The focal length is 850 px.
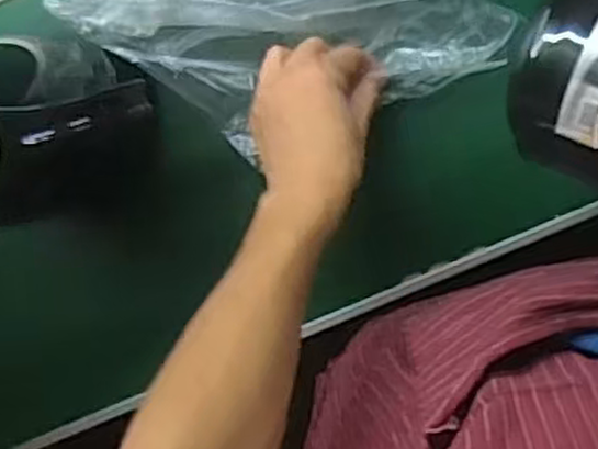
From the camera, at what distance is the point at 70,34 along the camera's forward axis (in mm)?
593

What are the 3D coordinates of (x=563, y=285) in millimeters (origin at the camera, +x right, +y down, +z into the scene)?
(156, 36, 497)

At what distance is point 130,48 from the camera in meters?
0.610

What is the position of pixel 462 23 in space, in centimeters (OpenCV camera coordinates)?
(11.9, -14.7, 60.8)

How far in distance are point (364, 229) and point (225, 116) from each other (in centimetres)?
14.2

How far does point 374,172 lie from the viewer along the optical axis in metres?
0.671

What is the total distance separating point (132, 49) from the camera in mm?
610

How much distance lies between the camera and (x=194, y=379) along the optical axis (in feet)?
1.387

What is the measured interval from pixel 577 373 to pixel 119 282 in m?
0.378

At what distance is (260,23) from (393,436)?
30.4 centimetres

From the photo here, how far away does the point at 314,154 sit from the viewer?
54.2 cm

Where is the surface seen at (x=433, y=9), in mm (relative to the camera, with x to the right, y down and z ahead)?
(99, -158, 613)

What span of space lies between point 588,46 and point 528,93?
0.046 m

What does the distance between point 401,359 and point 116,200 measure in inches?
10.64

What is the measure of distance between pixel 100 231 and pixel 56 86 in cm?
13.4

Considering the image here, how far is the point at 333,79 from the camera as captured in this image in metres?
0.550

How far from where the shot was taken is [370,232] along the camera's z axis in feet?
2.225

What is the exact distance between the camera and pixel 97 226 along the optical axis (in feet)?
2.209
